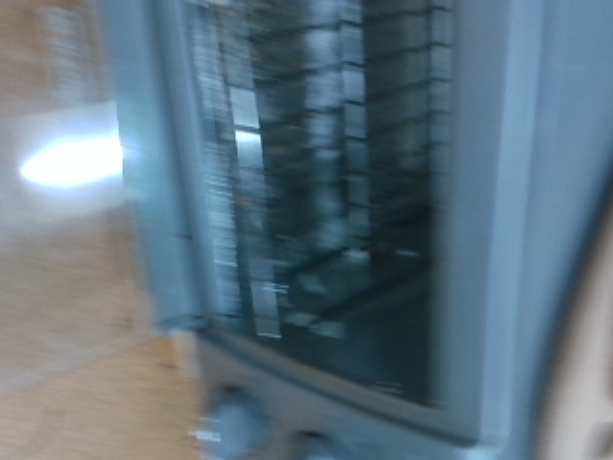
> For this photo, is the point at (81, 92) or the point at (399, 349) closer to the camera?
the point at (399, 349)
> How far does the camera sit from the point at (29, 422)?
about 14.1 inches
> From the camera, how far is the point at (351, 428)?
about 10.3 inches
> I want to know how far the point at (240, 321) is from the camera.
about 12.4 inches
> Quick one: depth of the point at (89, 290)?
about 14.3 inches
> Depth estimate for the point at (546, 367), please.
about 8.8 inches
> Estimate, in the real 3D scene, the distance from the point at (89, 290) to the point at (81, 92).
about 4.7 inches
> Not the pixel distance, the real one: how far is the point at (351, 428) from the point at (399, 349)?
about 1.6 inches
